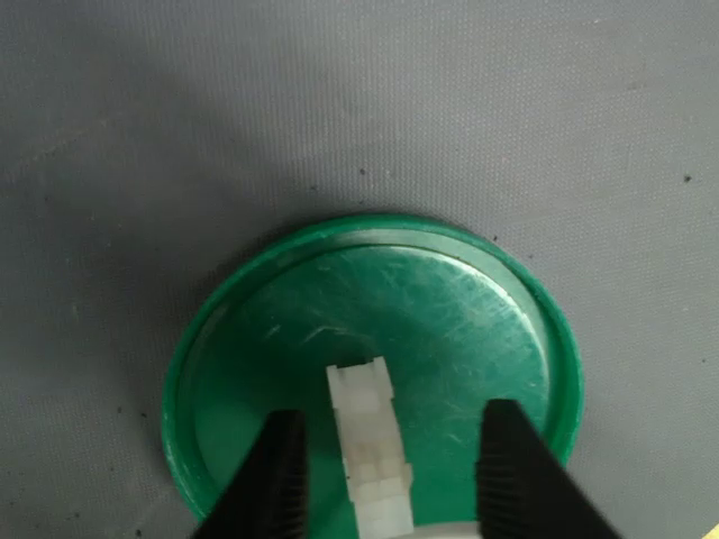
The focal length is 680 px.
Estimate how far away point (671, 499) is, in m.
0.172
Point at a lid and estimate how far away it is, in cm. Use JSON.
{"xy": [473, 326], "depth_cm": 14.5}
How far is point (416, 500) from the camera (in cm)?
15.9
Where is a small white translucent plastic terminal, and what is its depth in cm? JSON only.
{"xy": [369, 445], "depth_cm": 13.3}
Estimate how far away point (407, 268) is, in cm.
13.9
